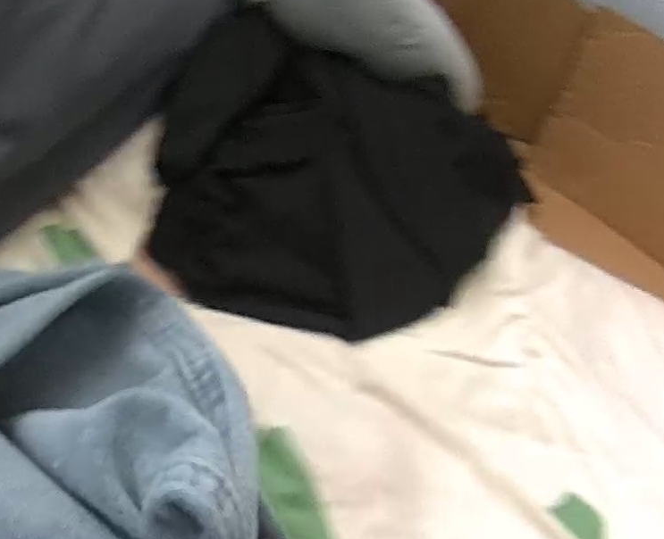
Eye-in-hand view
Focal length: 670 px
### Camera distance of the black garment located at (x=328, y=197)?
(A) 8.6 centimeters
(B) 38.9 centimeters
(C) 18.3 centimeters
B

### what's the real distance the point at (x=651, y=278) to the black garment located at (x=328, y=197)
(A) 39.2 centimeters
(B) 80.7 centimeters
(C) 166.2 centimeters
A

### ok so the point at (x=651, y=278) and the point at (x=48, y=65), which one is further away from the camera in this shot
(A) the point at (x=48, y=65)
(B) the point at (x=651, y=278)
B

